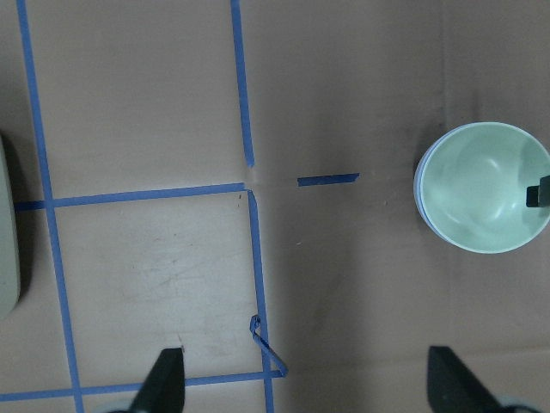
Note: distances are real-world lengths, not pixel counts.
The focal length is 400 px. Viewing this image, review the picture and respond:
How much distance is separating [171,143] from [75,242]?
16.5 centimetres

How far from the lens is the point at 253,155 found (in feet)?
1.527

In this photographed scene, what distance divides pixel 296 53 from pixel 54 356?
1.528 feet

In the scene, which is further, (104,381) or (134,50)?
(104,381)

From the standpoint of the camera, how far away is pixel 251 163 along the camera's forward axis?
0.466 metres

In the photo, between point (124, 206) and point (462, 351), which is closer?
point (124, 206)

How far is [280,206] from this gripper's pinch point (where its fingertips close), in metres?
0.318

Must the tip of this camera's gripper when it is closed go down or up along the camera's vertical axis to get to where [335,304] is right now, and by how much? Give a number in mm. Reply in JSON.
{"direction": "down", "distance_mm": 62}

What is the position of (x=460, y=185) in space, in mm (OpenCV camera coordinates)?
(214, -24, 468)

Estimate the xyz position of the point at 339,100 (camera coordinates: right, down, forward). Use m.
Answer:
(0.071, -0.122, 0.461)

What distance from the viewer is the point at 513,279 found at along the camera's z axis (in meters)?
0.492

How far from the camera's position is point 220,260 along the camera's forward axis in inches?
18.82

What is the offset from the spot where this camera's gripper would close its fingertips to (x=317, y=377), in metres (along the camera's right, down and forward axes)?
(0.037, 0.156, 0.338)

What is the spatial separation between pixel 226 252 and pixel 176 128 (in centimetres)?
15.6

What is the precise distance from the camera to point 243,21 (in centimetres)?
44.8

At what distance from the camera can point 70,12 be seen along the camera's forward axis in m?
0.443

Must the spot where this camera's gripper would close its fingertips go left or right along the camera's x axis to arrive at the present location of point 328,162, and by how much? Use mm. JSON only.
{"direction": "right", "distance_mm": 47}

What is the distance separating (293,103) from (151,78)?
164mm

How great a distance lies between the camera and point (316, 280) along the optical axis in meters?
0.484

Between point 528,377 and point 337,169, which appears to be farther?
point 528,377

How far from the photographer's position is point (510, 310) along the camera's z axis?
0.496 metres

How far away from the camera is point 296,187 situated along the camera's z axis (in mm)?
471

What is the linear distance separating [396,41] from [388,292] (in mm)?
296

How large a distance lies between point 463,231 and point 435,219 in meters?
0.035

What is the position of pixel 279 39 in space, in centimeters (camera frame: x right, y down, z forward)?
(0.1, -18.9, 45.2)
